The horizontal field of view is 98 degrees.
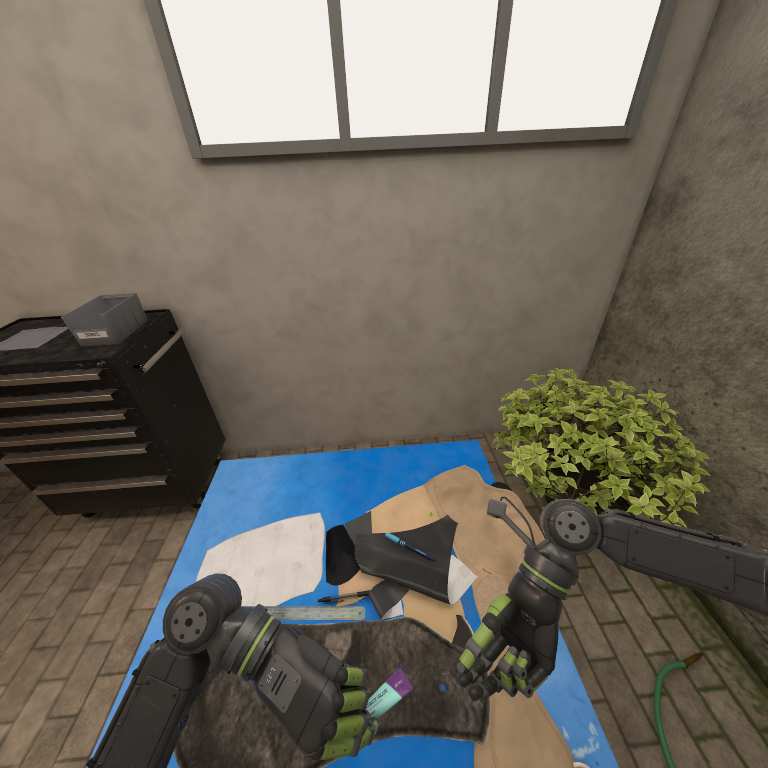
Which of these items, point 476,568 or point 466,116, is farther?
point 466,116

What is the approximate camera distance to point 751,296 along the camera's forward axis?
108.0cm

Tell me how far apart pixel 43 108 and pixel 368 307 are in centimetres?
132.5

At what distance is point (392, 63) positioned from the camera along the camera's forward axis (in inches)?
44.61

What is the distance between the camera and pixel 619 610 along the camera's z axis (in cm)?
132.0

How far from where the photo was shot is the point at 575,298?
1679mm

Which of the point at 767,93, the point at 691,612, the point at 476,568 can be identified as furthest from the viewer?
the point at 691,612

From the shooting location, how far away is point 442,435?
2.156 m

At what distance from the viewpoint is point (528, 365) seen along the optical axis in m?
1.892

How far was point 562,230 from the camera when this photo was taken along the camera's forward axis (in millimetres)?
1488

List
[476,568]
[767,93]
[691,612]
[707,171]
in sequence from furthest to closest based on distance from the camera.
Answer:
1. [691,612]
2. [707,171]
3. [767,93]
4. [476,568]

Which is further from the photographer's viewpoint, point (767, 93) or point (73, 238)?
point (73, 238)

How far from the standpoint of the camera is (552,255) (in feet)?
5.079

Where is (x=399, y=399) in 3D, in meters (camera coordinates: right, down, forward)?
(0.092, 0.092, 1.963)

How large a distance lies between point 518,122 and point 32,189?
1.861 m

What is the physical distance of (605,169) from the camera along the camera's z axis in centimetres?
136.4

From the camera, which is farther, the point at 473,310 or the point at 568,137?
the point at 473,310

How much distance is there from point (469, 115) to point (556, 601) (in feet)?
4.945

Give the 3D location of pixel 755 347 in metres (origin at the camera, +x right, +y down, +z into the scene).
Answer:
(1.208, -0.119, 1.080)

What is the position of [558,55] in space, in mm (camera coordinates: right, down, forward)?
(606, -1140, 1152)

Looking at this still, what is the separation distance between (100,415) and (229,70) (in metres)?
1.318

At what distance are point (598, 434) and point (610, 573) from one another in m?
0.637

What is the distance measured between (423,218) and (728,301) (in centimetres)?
114.0
